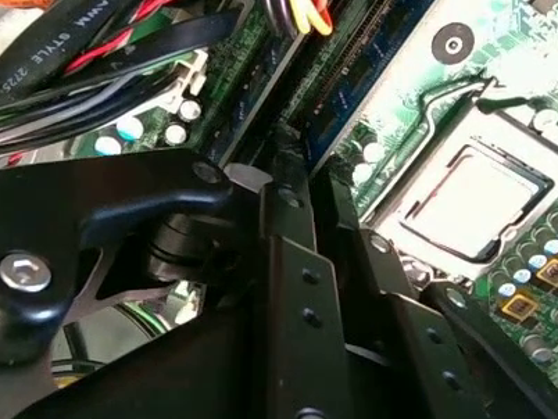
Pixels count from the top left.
Is the processor socket at (x=487, y=175)'s width under 70 mm? (yes/no) Answer: Yes
Need depth of the processor socket at (x=487, y=175) from the camera. Answer: About 172 mm
